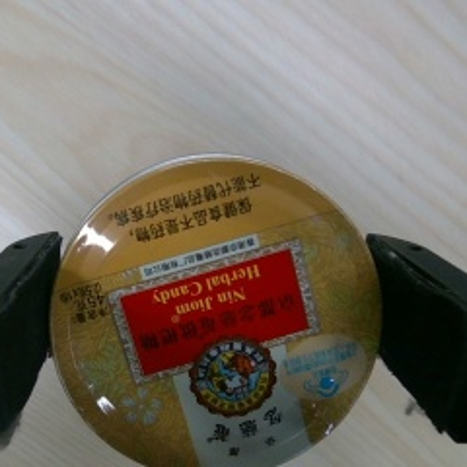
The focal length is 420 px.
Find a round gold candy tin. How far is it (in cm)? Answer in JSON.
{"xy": [216, 298], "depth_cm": 7.6}
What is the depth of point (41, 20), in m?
0.146
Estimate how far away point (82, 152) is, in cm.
15.0
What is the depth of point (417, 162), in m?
0.162
